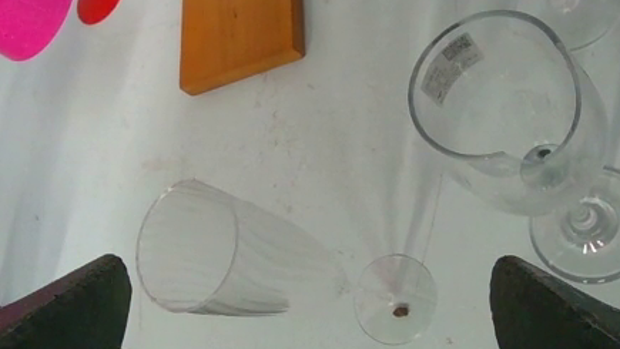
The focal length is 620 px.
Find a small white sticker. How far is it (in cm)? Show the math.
Location: (458, 56)
Edges: (426, 94), (472, 42)
Apparent span = √((472 - 426)² + (94 - 42)²) = 69 px
Physical span ≈ 2.2 cm
Distance = focal length · physical span / apparent span = 620 · 2.2 / 69 = 19.8 cm
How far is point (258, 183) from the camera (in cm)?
49.6
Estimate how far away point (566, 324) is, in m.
0.105
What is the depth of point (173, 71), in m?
0.584
